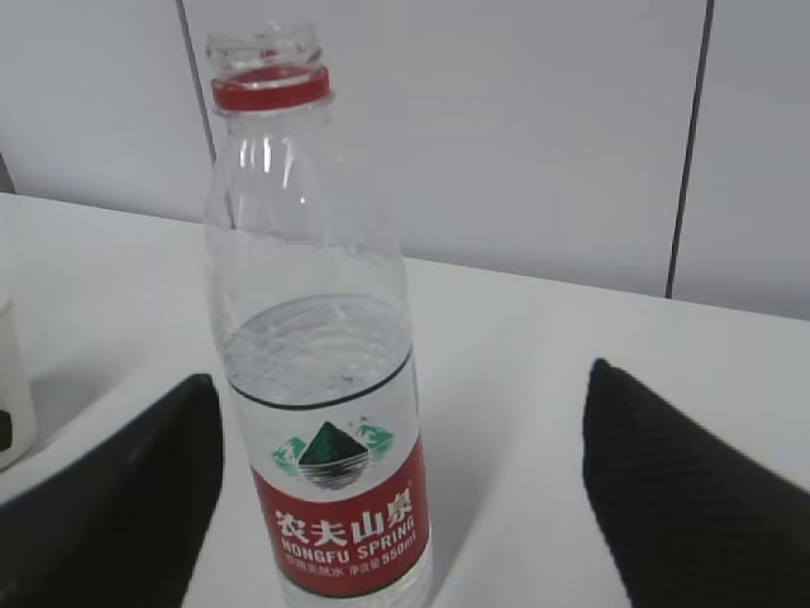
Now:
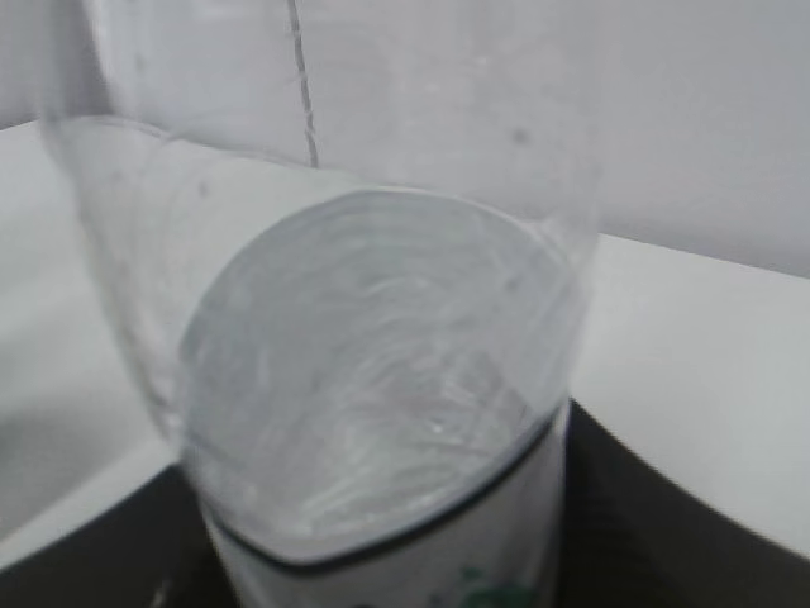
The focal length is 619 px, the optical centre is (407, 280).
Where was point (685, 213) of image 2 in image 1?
[503, 247]
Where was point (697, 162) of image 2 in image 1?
[505, 213]
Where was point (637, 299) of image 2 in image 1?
[473, 310]
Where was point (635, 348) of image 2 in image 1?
[471, 342]
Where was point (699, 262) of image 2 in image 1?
[513, 281]
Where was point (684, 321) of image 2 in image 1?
[501, 321]
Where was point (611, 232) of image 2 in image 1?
[458, 263]
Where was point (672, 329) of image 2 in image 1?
[494, 328]
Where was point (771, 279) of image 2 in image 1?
[556, 288]
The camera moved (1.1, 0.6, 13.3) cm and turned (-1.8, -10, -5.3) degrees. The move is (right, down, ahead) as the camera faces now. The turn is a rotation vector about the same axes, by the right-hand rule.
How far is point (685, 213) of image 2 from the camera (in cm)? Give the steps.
In image 1: (503, 247)
Lens distortion: small
Corrected for the turn = (503, 247) rotated by (1.8, 10, 5.3) degrees = (622, 240)
Parallax in x = 622 - 685 = -63 px
Pixels from centre = 622 - 407 = 215 px
Depth = (focal length × move right - pixels from centre × move ahead) / parallax = (619 × 1.1 - 215 × 13.3) / (-63) = (680.9 - 2859.5) / (-63) = -2178.6 / (-63) = 34.6 cm
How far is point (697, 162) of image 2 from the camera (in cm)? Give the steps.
In image 1: (505, 213)
Lens distortion: small
Corrected for the turn = (505, 213) rotated by (1.8, 10, 5.3) degrees = (628, 205)
Parallax in x = 628 - 697 = -69 px
Pixels from centre = 628 - 407 = 221 px
Depth = (focal length × move right - pixels from centre × move ahead) / parallax = (619 × 1.1 - 221 × 13.3) / (-69) = (680.9 - 2939.3) / (-69) = -2258.4 / (-69) = 32.7 cm
